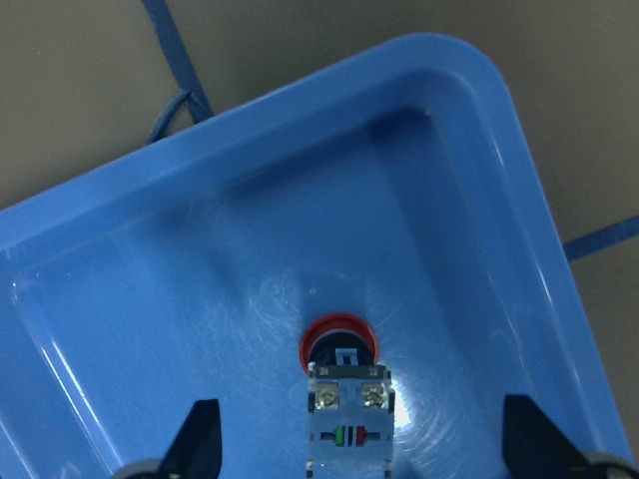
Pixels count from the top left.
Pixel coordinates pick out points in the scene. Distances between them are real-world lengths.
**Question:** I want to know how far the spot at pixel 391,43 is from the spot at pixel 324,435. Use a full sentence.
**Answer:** The segment joining the spot at pixel 391,43 and the spot at pixel 324,435 has a length of 14.8 centimeters.

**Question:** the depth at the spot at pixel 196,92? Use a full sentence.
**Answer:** The spot at pixel 196,92 lies at roughly 21.0 centimeters from the camera.

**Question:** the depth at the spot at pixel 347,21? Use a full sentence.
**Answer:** The camera sees the spot at pixel 347,21 at a depth of 20.7 centimeters.

